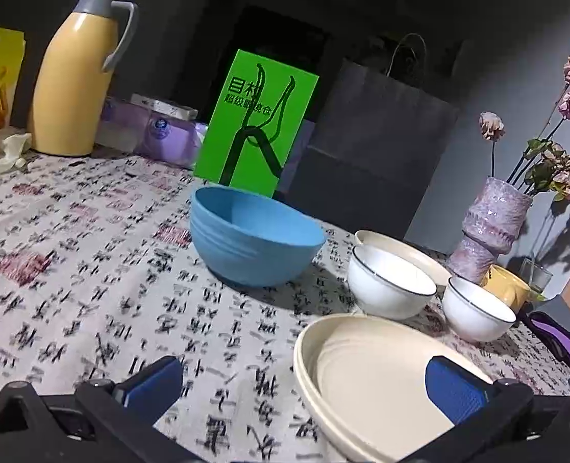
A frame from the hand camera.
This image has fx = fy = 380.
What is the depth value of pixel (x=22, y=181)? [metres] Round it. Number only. 0.43
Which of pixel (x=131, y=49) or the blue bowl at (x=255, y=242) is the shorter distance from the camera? blue bowl at (x=255, y=242)
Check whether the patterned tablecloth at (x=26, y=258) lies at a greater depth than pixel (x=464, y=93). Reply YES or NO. NO
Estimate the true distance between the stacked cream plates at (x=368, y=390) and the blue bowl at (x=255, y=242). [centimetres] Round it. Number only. 16
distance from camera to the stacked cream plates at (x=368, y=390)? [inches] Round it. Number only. 12
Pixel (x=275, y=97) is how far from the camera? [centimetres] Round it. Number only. 73
